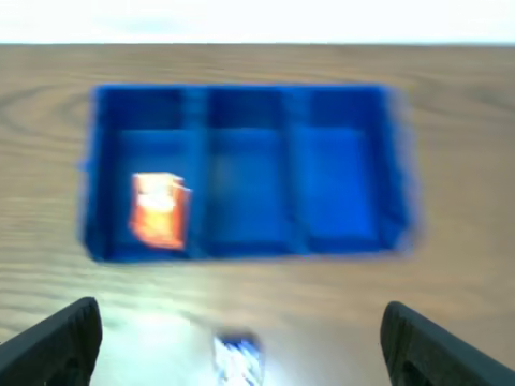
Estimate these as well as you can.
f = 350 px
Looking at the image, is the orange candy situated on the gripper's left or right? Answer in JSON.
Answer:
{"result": "left"}
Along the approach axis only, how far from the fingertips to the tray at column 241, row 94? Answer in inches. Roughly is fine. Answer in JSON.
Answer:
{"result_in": 12}
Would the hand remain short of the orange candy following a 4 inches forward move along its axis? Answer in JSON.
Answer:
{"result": true}
